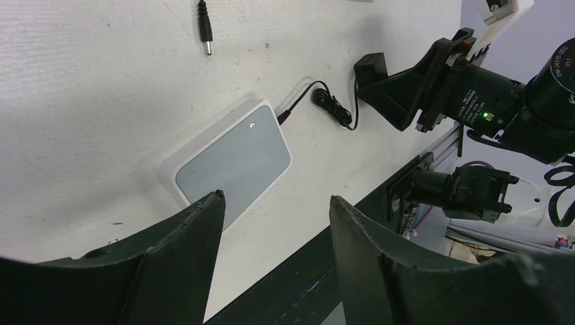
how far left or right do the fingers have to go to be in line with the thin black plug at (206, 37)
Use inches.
Left by 2.1in.
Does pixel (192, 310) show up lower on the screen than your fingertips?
Yes.
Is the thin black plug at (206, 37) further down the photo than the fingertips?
No.
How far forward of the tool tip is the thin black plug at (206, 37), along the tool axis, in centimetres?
About 12.5cm.
